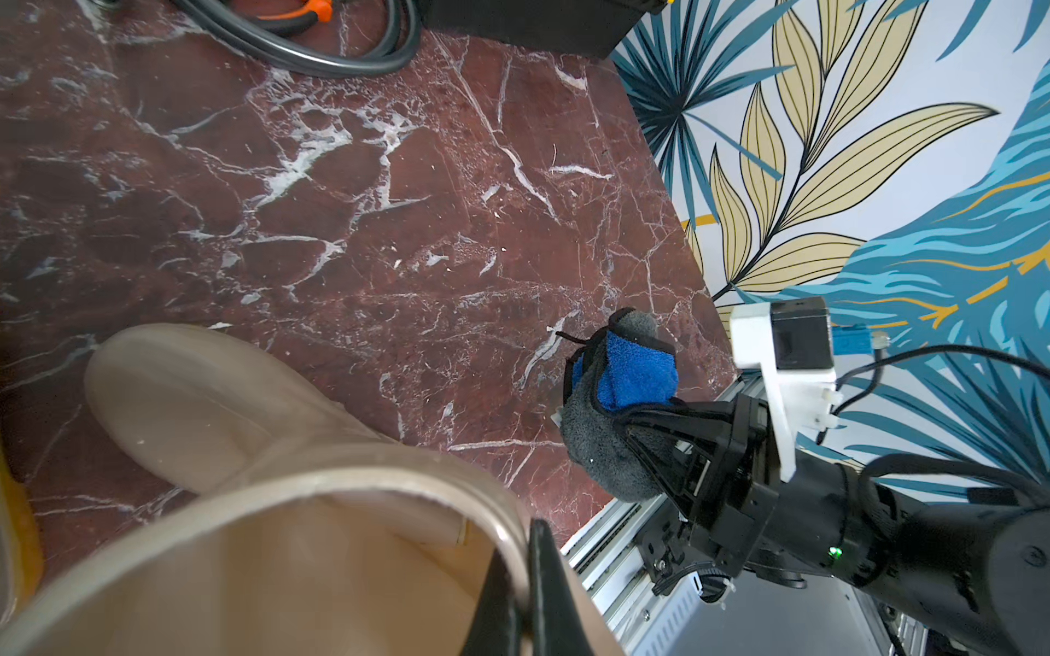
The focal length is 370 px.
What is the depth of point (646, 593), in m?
0.410
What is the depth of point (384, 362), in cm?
32.6
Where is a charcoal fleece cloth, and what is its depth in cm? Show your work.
Position in the image: (629, 374)
Opposite edges: (605, 489), (633, 311)
Span in pixels = sqrt((633 - 605)^2 + (489 - 311)^2) = 180 px
Real span ≈ 12.8 cm
Depth = focal length * real span / span in pixels = 370 * 12.8 / 180 = 26.3 cm
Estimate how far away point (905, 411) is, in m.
0.531
